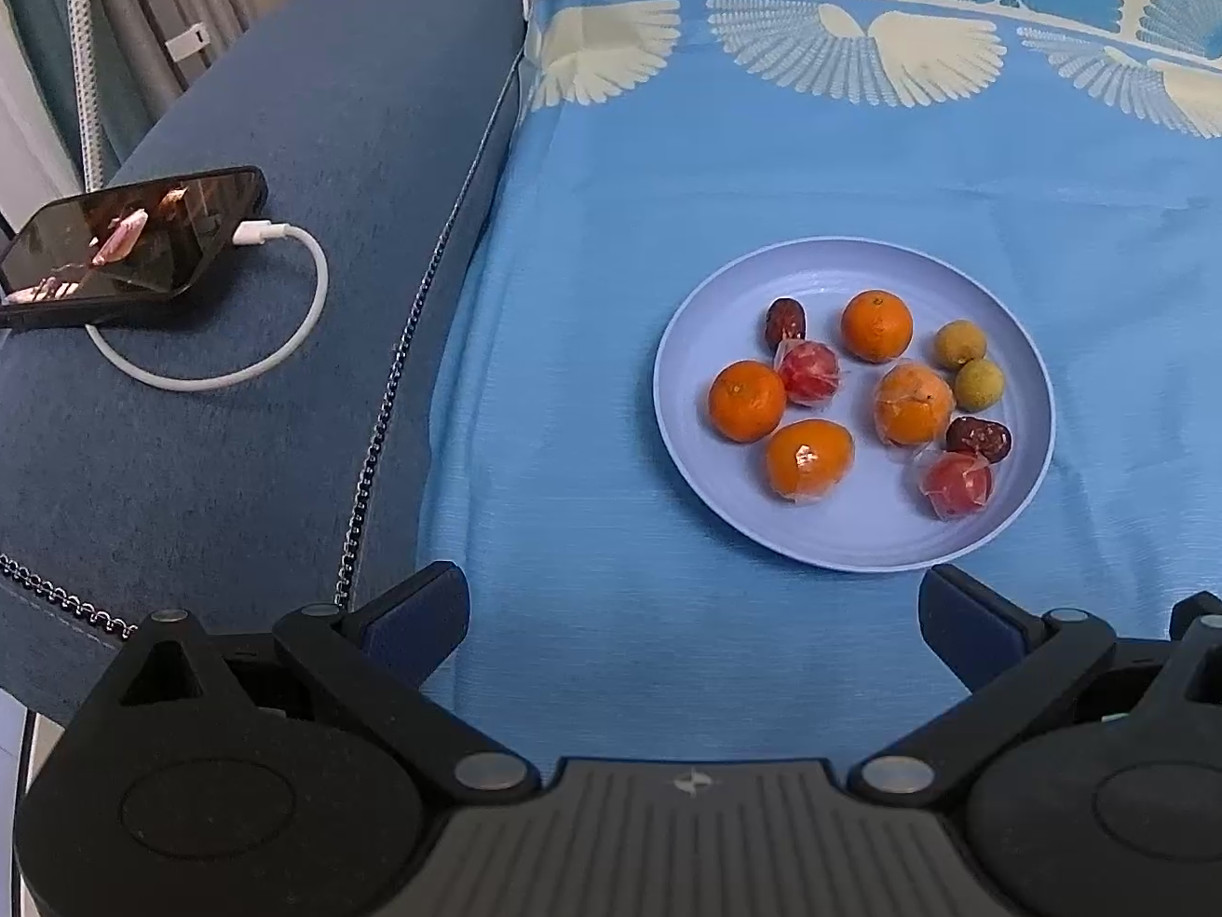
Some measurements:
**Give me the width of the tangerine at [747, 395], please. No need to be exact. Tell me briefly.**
Somewhere near 4 centimetres.

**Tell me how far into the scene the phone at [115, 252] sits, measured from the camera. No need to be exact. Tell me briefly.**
20 centimetres, roughly.

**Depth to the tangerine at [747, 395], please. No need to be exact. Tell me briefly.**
Close to 32 centimetres.

